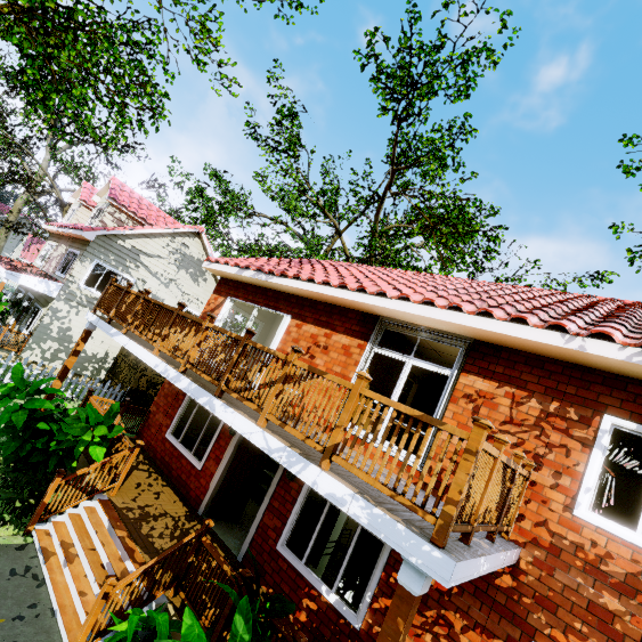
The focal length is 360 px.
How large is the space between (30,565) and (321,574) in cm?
521

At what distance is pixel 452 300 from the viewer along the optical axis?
6.89 metres

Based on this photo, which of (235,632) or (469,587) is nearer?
(235,632)

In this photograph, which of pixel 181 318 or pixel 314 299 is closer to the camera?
pixel 181 318

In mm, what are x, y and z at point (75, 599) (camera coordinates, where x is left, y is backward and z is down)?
(3670, -5395, 4155)

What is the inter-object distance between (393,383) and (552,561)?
4561mm

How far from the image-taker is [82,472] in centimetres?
688

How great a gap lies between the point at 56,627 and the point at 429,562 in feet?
18.2

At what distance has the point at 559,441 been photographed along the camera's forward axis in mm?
5231

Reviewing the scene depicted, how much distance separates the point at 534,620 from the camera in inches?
182

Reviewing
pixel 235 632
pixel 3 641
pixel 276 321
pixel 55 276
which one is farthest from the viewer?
pixel 55 276

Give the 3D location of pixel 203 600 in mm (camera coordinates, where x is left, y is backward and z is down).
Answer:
(1862, -5738, 4408)

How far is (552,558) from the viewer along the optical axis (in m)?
4.77

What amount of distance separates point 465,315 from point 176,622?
5577 mm

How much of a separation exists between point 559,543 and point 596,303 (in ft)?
16.8

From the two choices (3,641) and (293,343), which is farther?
(293,343)

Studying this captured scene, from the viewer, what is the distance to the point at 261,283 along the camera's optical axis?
1019 centimetres

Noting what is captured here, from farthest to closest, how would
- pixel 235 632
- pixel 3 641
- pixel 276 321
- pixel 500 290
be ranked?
1. pixel 276 321
2. pixel 500 290
3. pixel 3 641
4. pixel 235 632

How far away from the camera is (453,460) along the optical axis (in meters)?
3.20

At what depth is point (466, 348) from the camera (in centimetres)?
651

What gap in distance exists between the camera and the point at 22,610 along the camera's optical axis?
5030 millimetres

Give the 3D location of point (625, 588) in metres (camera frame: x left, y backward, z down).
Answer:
(-3.54, -4.32, 3.12)

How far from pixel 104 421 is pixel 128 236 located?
12.6m
